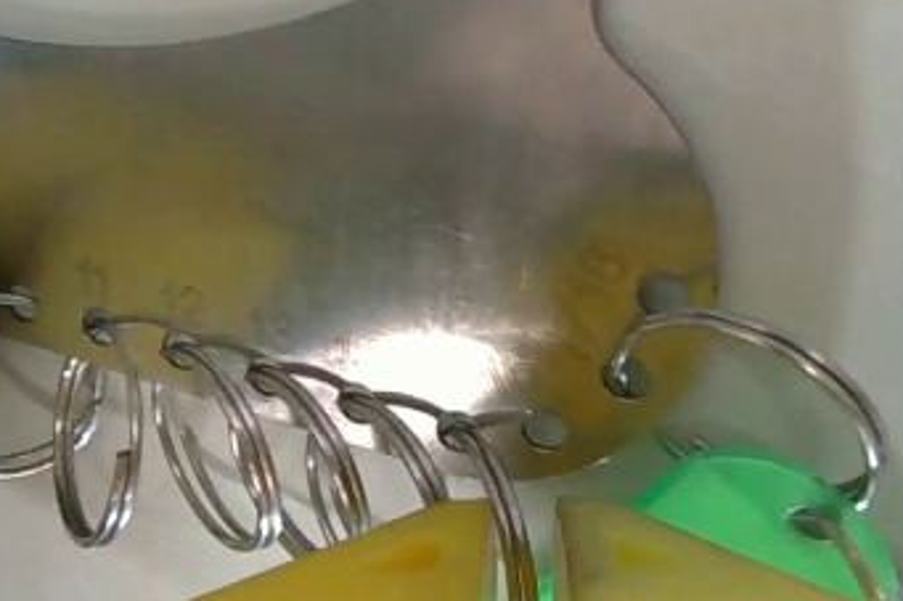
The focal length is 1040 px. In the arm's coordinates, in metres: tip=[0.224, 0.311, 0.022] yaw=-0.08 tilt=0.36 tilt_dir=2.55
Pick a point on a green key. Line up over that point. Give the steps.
Green key: pixel (732, 504)
Where the gripper would land: (552, 507)
Offset right in the picture ≈ 0.018 m
Offset up in the picture ≈ 0.006 m
Picture right, in the arm's axes = (cos(yaw), sin(yaw)) = (cos(-0.08), sin(-0.08)) = (0.997, -0.080)
Picture up, in the arm's axes = (-sin(yaw), cos(yaw)) = (0.080, 0.997)
Move = offset right × picture right + offset up × picture up = 0.018 × (0.997, -0.080) + 0.006 × (0.080, 0.997) = (0.018, 0.005) m
New position = tip + move = (0.224, 0.311) + (0.018, 0.005) = (0.242, 0.316) m
Distance to move = √(0.018² + 0.005²) = 0.019 m
Lined up before moving (within 0.02 m)? 0.019 < 0.02, so yes
